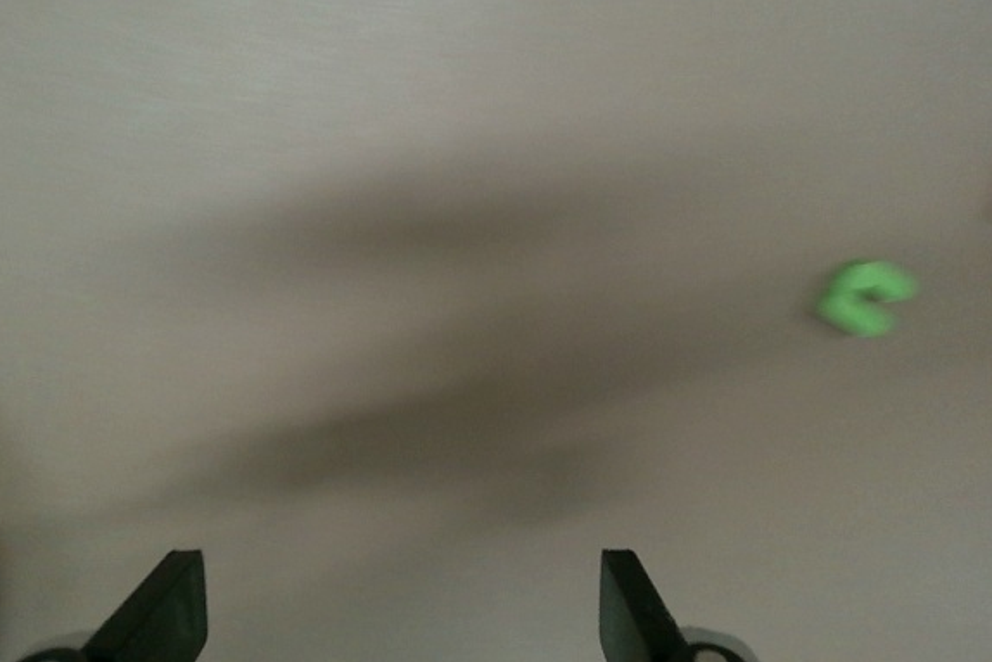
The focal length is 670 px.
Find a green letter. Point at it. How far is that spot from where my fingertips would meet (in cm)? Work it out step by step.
Where the fingertips would meet: pixel (405, 563), depth ≈ 16.4 cm
Green letter: pixel (864, 299), depth ≈ 23.4 cm
Forward = object depth - fingertip depth = 23.4 - 16.4 = 7.0 cm
Right of the fingertips ≈ 15.7 cm
Down from the fingertips ≈ -6.6 cm
Straight-line distance = sqrt(forward^2 + right^2 + down^2) = sqrt(7.0^2 + 15.7^2 + (-6.6)^2) = 18.4 cm
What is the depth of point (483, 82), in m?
0.207
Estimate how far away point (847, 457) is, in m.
0.256
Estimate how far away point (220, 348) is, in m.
0.222
